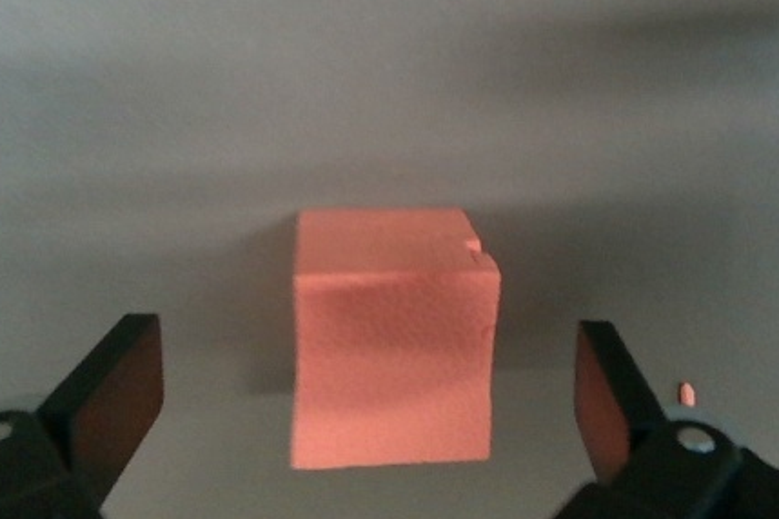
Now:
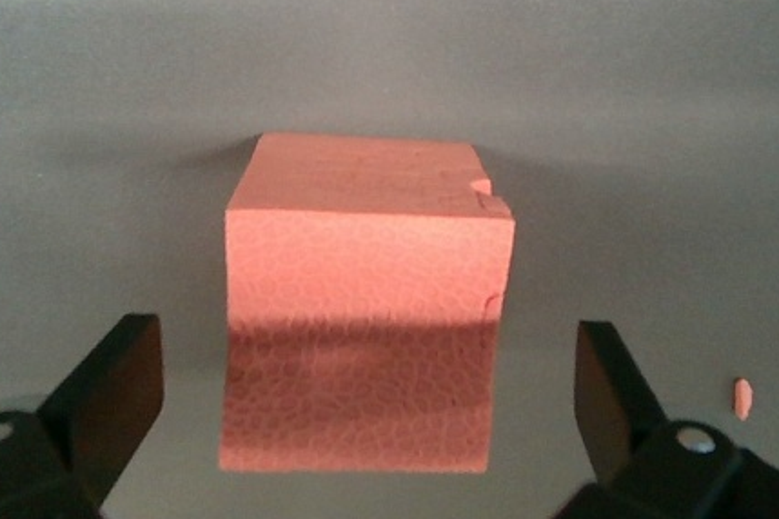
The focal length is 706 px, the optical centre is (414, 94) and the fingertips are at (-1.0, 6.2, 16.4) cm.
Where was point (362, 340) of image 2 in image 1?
[394, 366]
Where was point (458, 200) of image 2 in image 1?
[457, 257]
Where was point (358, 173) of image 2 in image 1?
[380, 239]
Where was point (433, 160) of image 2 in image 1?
[434, 225]
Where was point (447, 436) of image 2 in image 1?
[459, 434]
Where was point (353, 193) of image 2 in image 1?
[380, 256]
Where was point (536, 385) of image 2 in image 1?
[522, 397]
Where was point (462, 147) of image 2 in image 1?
[455, 213]
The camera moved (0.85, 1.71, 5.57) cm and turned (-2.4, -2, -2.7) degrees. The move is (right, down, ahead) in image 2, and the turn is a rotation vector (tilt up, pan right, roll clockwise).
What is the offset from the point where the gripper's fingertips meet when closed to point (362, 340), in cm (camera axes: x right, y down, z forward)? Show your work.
Match in image 1: (394, 366)
Lens distortion: small
Without the rotation = (394, 366) rotated by (2.4, 2, 2.7) degrees = (407, 332)
Shift in x = 407 − 362 = 45 px
Pixels from centre = 407 − 414 = -7 px
Depth = (focal length × move right − pixels from centre × move ahead) / shift = (706 × 0.85 − (-7) × 5.57) / 45 = (600.1 − (-38.99)) / 45 = 639.09 / 45 = 14.2 cm
Right of the camera = (x − centre x) × depth / focal length = (362 − 414) × 14.2 / 706 = -1.0 cm
Down from the camera = (y − centre y) × depth / focal length = (340 − 94) × 14.2 / 706 = 4.9 cm
From the fingertips = (right, down, depth) − fingertips = (-1.0, 4.9, 14.2) − (-1.0, 6.2, 16.4) = (0.0, -1.3, -2.2) cm
Between the fingers? maybe
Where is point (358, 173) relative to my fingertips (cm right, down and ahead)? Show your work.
Match in image 1: (380, 239)
Lens distortion: small
Without the rotation = (380, 239) rotated by (2.4, 2, 2.7) degrees = (399, 207)
Shift in x = 399 − 358 = 41 px
Pixels from centre = 399 − 414 = -15 px
Depth = (focal length × move right − pixels from centre × move ahead) / shift = (706 × 0.85 − (-15) × 5.57) / 41 = (600.1 − (-83.55)) / 41 = 683.65 / 41 = 16.7 cm
Right of the camera = (x − centre x) × depth / focal length = (358 − 414) × 16.7 / 706 = -1.3 cm
Down from the camera = (y − centre y) × depth / focal length = (173 − 94) × 16.7 / 706 = 1.9 cm
From the fingertips = (right, down, depth) − fingertips = (-1.3, 1.9, 16.7) − (-1.0, 6.2, 16.4) = (-0.3, -4.3, 0.3) cm
Between the fingers? no
